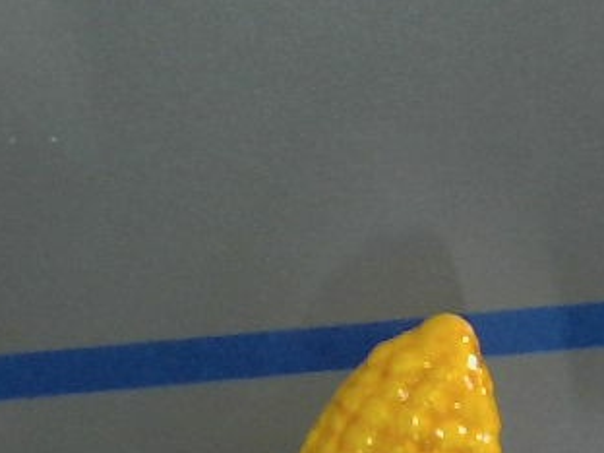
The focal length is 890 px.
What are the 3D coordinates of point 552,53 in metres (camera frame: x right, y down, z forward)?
(0.054, -0.037, 0.186)

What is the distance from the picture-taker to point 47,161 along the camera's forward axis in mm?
192

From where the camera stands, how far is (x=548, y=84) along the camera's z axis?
18.7 cm

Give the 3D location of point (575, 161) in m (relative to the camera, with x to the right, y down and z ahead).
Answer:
(0.059, -0.014, 0.189)

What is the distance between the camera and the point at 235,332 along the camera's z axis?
0.641ft

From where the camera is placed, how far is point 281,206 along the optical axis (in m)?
0.192

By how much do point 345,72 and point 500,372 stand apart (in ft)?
0.241

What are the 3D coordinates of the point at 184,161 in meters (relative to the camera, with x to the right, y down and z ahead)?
(-0.025, -0.014, 0.191)

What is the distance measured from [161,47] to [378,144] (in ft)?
0.164

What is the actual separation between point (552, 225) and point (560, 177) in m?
0.011

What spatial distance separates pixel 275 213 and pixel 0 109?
0.062m

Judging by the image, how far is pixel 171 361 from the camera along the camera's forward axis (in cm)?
19.7

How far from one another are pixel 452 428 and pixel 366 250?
45 mm

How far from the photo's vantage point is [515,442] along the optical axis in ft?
0.645

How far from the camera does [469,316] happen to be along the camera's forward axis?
0.194m

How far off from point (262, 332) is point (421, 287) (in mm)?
36

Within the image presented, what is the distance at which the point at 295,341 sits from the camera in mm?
195

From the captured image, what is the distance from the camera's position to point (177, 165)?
192mm
